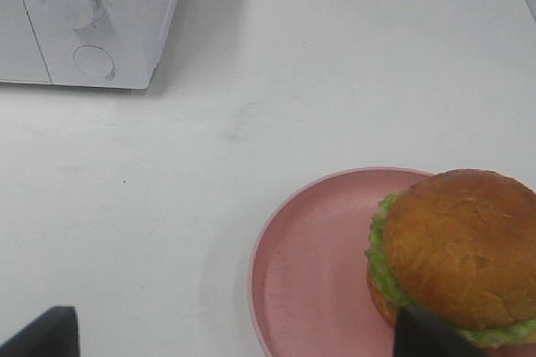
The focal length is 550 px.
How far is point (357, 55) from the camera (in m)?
0.581
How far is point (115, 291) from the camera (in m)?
0.401
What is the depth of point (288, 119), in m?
0.518
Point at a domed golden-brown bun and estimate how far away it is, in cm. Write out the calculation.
Pixel: (472, 246)
Edge pixels: (461, 170), (488, 327)
Size in pixels = √((488 - 461)² + (327 - 170)²) = 159 px
Actual size ≈ 9.4 cm
Distance = focal length · actual size / size in pixels = 550 · 9.4 / 159 = 32.5 cm
